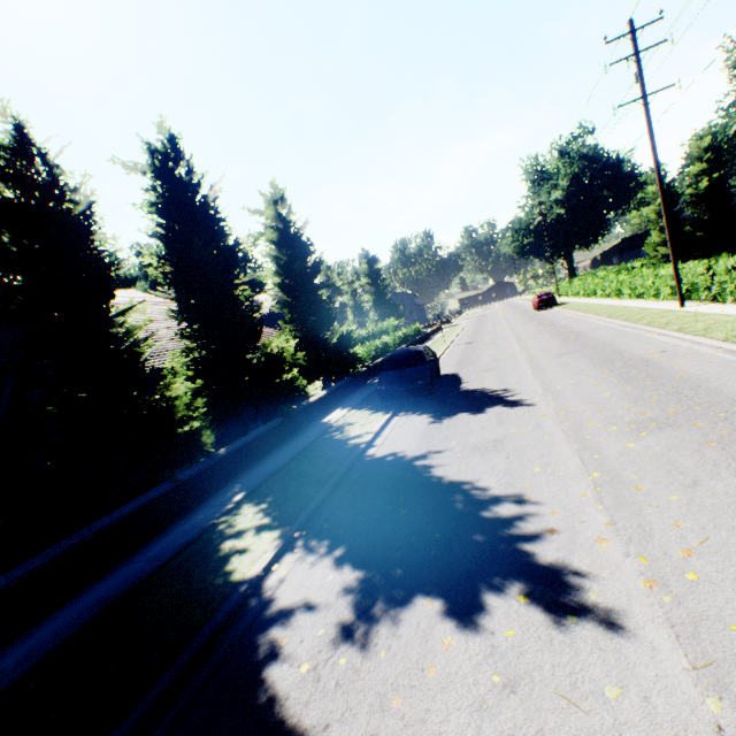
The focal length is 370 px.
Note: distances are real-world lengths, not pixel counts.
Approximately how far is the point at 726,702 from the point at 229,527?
6461 millimetres

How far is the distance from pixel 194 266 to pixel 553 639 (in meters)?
12.4

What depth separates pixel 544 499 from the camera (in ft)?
16.4

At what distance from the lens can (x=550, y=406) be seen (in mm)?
8578

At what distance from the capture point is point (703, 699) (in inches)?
93.5

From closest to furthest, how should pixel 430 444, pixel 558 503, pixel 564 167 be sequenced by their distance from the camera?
pixel 558 503
pixel 430 444
pixel 564 167

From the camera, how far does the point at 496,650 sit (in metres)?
3.08

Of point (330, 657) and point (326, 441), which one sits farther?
point (326, 441)

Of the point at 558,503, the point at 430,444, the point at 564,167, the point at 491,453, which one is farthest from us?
the point at 564,167

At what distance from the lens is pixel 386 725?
9.02 feet

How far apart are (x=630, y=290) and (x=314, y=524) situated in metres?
26.3

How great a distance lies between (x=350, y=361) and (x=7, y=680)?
51.2 ft

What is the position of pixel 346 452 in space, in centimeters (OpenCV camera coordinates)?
(-52, 207, 900)

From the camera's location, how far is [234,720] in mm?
3121

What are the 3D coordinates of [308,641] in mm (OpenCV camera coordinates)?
(-601, 2773, 3736)

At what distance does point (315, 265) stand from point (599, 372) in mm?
12642

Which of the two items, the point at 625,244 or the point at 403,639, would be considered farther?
the point at 625,244

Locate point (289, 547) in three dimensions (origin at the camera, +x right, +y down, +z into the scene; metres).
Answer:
(-1.20, 2.75, 5.61)

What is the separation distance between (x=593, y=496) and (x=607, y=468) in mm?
798

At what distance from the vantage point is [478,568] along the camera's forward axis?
4070 mm

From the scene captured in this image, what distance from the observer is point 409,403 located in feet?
42.2

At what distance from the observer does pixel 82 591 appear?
5789mm

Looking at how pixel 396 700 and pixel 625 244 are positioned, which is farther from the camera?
pixel 625 244
